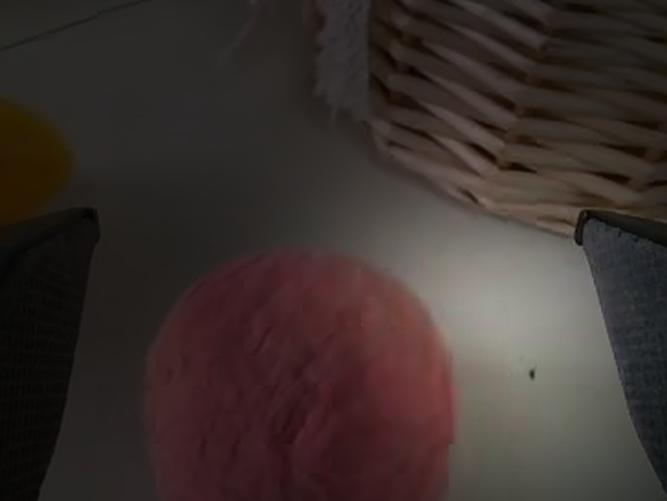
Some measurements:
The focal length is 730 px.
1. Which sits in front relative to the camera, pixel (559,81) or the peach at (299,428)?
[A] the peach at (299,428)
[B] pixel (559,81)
A
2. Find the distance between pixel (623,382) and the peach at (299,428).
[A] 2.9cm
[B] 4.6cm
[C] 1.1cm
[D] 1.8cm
B
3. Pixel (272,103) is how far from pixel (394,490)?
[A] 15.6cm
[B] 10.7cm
A
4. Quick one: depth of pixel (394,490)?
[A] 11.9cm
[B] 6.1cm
A
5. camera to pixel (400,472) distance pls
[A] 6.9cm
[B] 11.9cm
B
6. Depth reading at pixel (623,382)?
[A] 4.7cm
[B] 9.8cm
B
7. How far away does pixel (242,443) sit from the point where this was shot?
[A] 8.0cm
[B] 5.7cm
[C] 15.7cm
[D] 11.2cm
D
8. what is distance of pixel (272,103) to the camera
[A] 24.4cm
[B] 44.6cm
A
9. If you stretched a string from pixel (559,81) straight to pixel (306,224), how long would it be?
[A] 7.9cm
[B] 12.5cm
A
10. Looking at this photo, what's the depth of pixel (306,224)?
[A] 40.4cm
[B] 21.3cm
B
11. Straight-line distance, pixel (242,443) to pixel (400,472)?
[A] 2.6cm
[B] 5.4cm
A
